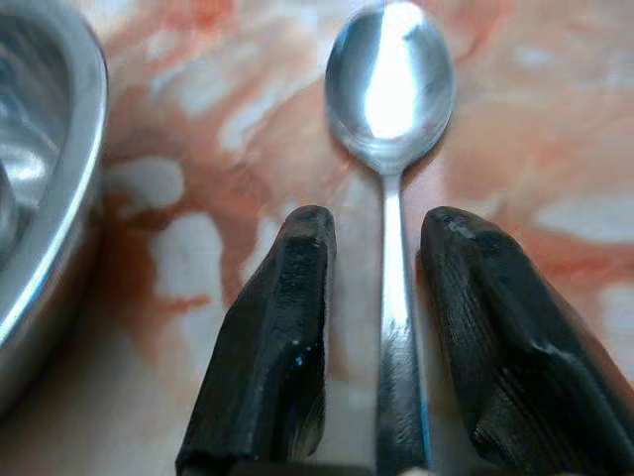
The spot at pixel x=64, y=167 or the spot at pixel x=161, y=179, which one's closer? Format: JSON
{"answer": "spot at pixel x=64, y=167"}
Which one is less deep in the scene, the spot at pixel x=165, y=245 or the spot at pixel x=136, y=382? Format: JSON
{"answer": "spot at pixel x=136, y=382"}
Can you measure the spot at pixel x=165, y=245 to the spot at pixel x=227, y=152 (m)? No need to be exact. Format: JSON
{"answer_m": 0.04}
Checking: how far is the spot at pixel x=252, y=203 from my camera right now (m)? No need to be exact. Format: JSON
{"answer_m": 0.12}
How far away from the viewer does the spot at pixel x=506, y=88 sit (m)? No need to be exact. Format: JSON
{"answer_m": 0.13}
